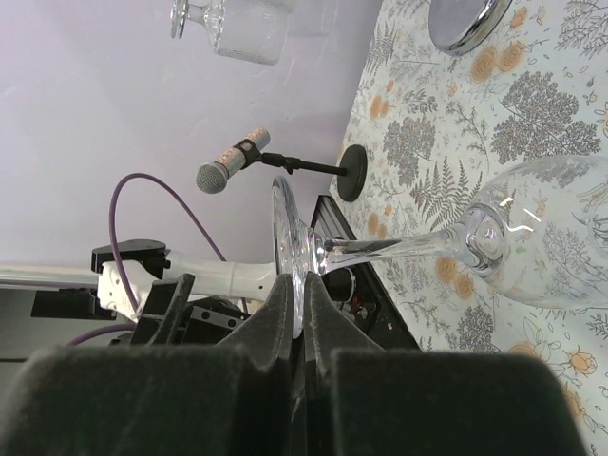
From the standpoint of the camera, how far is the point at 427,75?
0.536m

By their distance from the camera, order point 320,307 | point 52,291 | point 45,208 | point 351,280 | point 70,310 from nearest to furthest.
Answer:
1. point 320,307
2. point 351,280
3. point 45,208
4. point 52,291
5. point 70,310

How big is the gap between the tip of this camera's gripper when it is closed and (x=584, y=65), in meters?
0.326

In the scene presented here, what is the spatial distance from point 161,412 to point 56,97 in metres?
0.877

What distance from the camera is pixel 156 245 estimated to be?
1.927ft

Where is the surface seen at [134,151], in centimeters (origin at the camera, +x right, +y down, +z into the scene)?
(-36.6, -17.4, 80.0)

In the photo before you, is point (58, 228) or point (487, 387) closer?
point (487, 387)

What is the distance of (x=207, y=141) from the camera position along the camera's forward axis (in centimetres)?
81.9

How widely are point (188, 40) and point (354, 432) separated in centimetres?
81.6

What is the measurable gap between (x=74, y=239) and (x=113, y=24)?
488mm

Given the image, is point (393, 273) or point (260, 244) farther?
point (260, 244)

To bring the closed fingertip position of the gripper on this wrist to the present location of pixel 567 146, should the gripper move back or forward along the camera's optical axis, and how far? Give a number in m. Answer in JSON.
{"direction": "forward", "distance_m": 0.167}

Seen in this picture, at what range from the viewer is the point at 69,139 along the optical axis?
761mm

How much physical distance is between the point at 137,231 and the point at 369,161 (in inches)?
22.67

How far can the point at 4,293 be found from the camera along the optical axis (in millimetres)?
2274

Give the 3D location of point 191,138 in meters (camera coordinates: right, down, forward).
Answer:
(-0.246, -0.204, 0.810)

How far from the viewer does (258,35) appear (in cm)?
38.6

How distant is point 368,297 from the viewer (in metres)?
0.639

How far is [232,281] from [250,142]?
263 millimetres

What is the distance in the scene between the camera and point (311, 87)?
0.805 m

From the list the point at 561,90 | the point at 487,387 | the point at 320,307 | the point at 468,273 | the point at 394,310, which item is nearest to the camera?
the point at 487,387

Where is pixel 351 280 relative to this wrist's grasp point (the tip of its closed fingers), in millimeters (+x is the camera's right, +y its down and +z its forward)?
(85, 68, 525)

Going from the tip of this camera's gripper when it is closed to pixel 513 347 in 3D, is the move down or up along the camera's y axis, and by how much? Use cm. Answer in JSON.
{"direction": "down", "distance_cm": 8.9}

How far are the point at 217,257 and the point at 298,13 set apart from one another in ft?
1.950

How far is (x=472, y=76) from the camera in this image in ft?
1.448

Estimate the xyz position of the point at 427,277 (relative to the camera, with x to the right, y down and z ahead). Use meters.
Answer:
(0.162, 0.060, 0.488)

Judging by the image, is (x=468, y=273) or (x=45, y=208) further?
(x=45, y=208)
